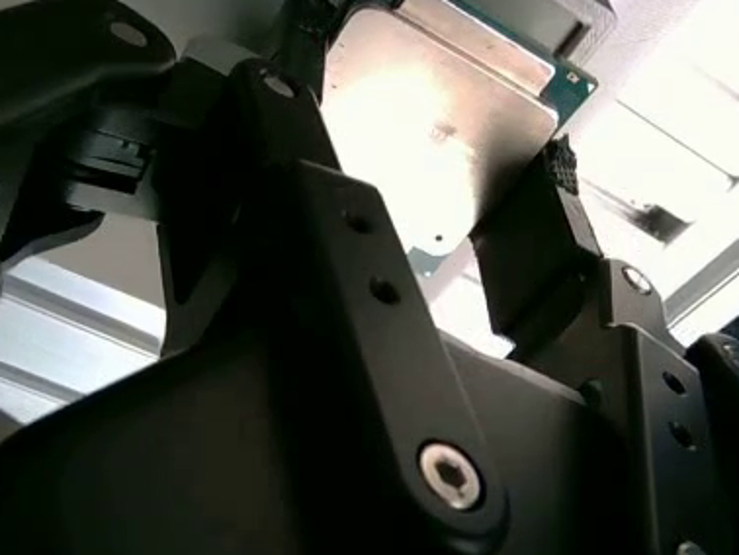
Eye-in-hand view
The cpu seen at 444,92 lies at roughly 5.8 inches from the camera.
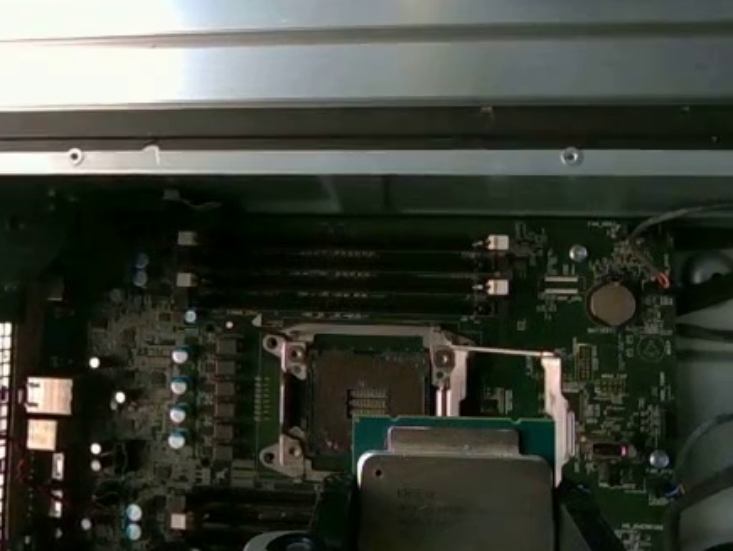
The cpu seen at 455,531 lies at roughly 5.6 inches from the camera.
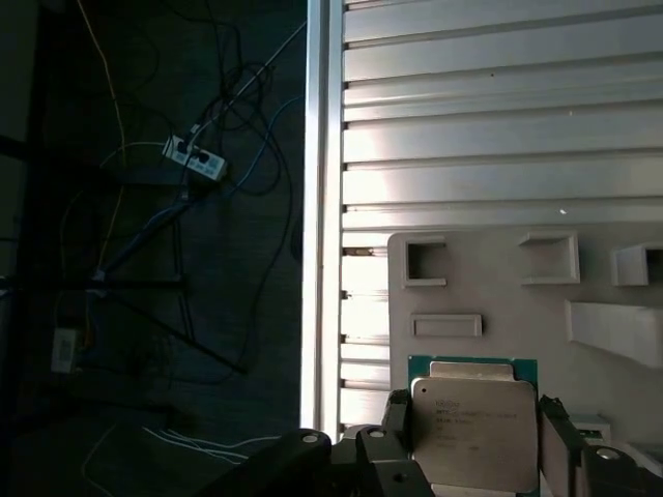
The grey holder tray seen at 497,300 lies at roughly 13.1 inches from the camera.
